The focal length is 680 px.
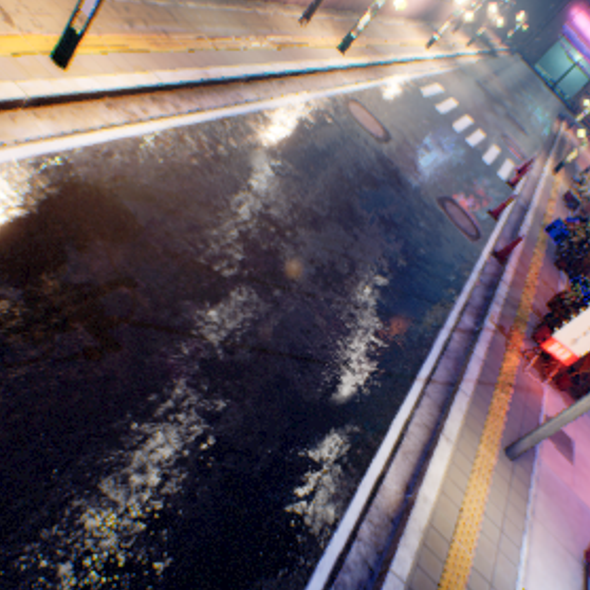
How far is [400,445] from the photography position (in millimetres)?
8385

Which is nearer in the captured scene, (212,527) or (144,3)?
(212,527)

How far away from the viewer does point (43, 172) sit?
7.56m

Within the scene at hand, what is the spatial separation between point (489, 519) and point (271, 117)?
811 cm

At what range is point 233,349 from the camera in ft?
24.8

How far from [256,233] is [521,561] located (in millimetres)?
5569

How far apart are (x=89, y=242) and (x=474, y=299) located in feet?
28.0

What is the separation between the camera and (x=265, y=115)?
1267 cm

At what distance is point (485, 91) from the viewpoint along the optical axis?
32.1 metres

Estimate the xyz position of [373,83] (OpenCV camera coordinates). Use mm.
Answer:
(2225, -5720, 19293)

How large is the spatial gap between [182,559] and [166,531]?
0.26 m

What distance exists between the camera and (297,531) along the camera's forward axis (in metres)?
6.30

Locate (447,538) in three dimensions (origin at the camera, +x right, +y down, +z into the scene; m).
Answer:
(1.74, 2.78, 7.35)

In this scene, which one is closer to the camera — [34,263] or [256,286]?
[34,263]

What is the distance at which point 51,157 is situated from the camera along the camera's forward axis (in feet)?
25.7

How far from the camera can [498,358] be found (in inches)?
463

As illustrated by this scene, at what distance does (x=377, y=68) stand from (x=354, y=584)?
680 inches

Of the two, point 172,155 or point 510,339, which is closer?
point 172,155

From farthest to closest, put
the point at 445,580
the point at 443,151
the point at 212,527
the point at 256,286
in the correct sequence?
the point at 443,151 → the point at 256,286 → the point at 445,580 → the point at 212,527

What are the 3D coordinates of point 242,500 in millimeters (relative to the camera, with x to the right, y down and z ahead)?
(-479, 1920, 6149)

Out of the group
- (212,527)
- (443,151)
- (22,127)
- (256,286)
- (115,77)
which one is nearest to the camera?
(212,527)

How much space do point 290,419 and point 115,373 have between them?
206cm

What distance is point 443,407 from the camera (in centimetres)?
972
